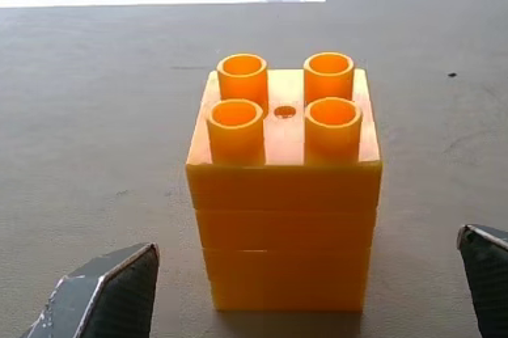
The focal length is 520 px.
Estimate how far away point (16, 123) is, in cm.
18.6
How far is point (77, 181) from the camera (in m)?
0.155
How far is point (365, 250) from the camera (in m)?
0.102
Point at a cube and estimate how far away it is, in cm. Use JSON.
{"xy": [284, 195], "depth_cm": 9.5}
